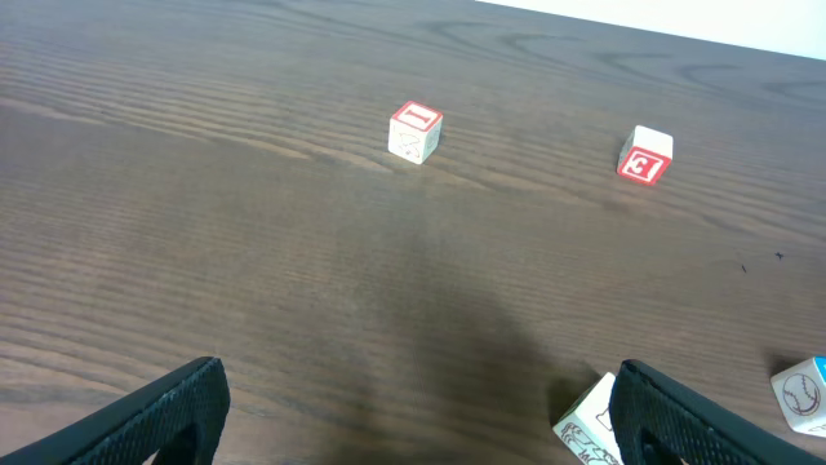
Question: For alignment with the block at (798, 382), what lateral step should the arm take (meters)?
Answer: Right 0.203m

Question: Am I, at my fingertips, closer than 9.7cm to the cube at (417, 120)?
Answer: Nope

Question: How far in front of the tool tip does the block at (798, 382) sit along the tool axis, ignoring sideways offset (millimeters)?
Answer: 93mm

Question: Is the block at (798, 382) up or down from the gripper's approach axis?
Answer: Down

